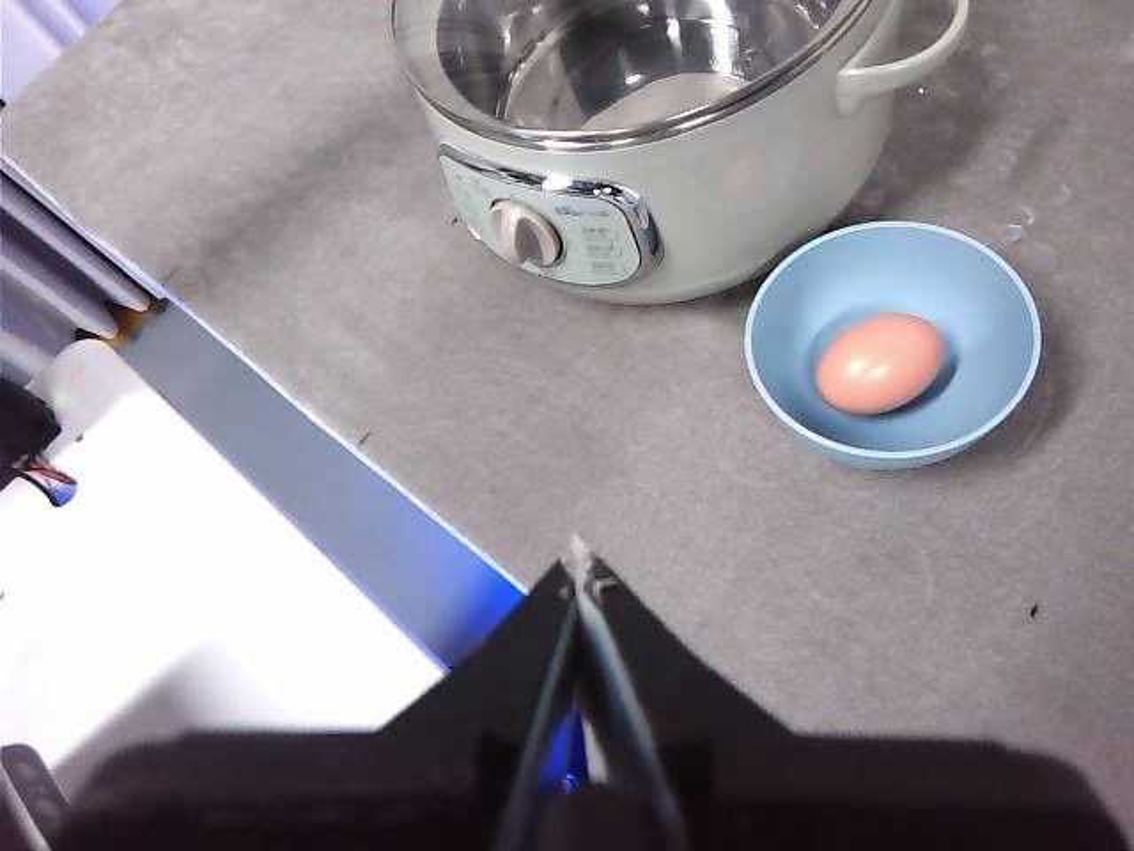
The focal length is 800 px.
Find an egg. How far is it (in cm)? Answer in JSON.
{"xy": [881, 362], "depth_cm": 36.1}
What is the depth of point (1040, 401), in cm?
37.5
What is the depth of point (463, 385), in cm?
45.8
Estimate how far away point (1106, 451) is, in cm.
35.8
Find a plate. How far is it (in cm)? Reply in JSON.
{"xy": [791, 396], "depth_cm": 38.5}
